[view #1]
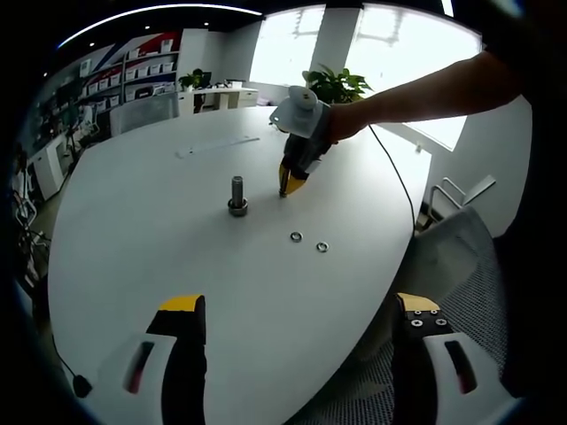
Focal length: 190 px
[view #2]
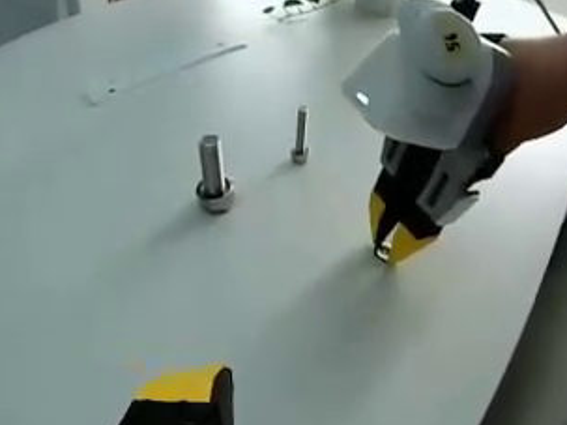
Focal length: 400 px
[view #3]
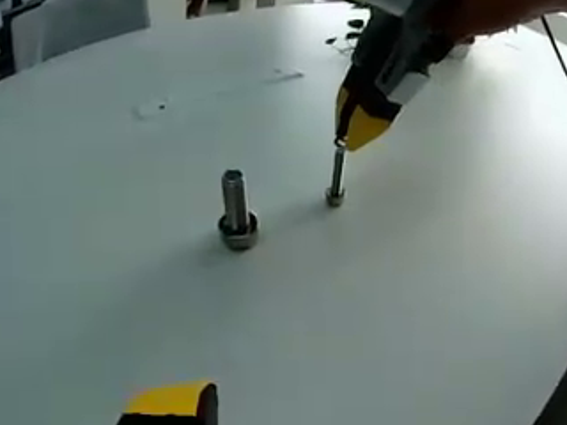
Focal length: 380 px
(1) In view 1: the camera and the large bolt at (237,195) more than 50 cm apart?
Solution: No
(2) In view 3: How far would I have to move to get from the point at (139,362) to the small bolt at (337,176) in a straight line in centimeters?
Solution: 23.6
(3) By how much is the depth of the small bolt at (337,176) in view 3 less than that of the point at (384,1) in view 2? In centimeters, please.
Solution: 49.2
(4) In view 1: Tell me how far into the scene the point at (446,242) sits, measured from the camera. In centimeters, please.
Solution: 26.1
